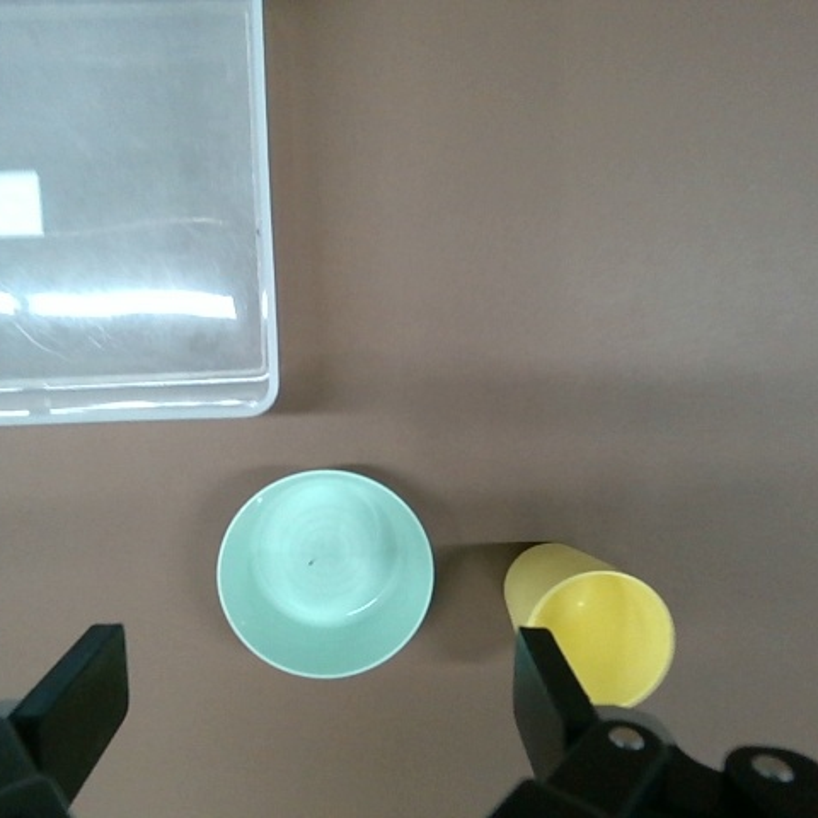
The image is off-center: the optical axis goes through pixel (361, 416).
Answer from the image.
Q1. What translation, in millimetres, carries the fingertip point onto the cup? Express it along the camera axes: x right, y up, z backward.
A1. 149, -62, -227

